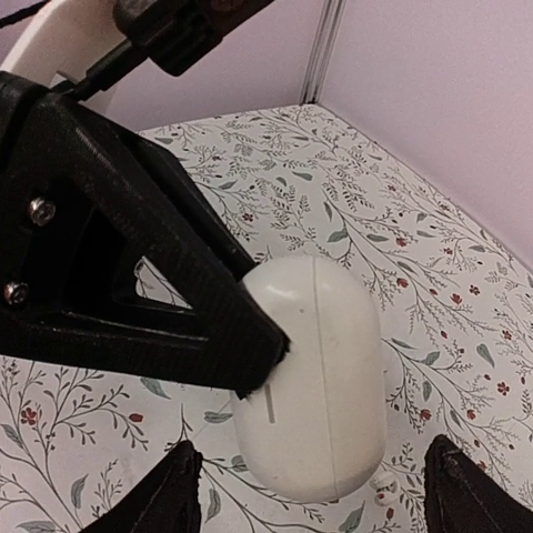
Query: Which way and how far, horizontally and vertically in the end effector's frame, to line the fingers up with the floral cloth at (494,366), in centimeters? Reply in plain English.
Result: To center the floral cloth at (494,366) on the tool axis, the gripper moves 21 centimeters to the right and 18 centimeters down.
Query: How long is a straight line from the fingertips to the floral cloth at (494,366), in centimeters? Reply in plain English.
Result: From the fingertips, the distance to the floral cloth at (494,366) comes to 36 centimeters.
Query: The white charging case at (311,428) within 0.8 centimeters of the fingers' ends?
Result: No
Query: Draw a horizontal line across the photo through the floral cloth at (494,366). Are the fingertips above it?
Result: No.
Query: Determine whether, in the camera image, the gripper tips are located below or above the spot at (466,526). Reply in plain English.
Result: In the camera image, the gripper tips are above the spot at (466,526).
